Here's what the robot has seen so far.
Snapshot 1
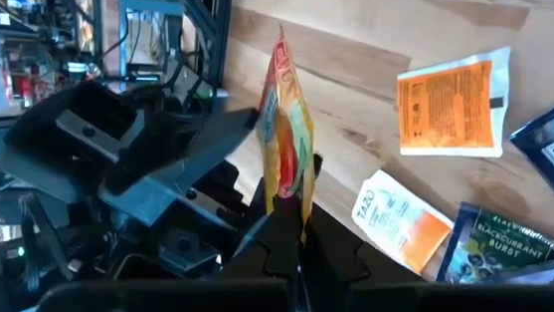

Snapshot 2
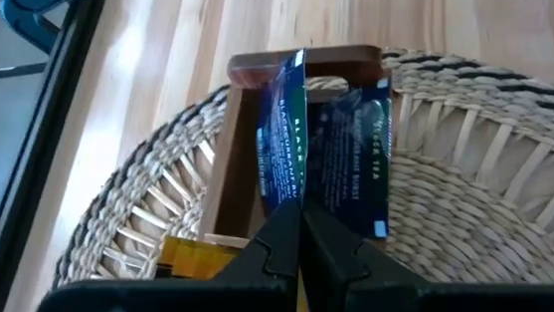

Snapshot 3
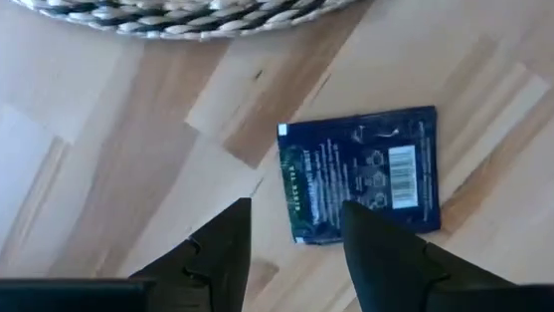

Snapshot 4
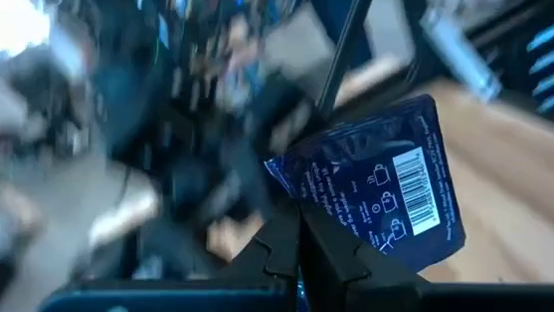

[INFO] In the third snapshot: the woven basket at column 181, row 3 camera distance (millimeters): 146
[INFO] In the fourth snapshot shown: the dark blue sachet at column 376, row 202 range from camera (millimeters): 116
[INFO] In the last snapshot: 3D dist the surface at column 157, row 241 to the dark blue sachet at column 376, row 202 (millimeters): 138
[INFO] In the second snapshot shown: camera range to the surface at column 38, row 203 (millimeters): 255
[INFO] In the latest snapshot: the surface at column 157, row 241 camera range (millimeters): 193
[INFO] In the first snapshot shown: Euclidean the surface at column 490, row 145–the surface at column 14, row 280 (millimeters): 303
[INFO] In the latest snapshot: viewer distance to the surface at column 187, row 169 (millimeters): 214
